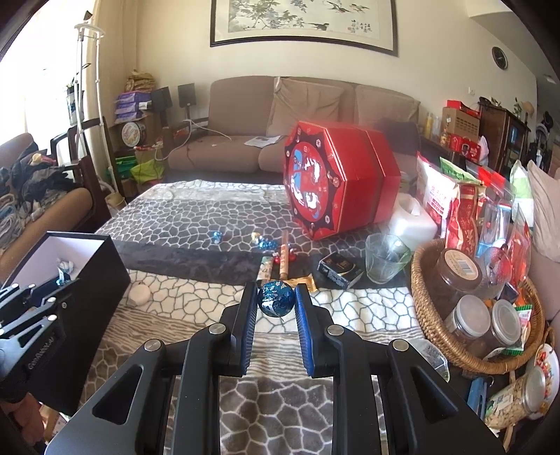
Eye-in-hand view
Input: Point (391, 115) — depth? Measure in metres. Roughly is fine. Number only.
Output: 1.3
Input: Point (106, 146) — depth? Measure in metres. Roughly is fine. Number only.
Output: 1.1
Input: Point (326, 112) — depth? Measure in metres. Roughly is fine. Number only.
Output: 1.4
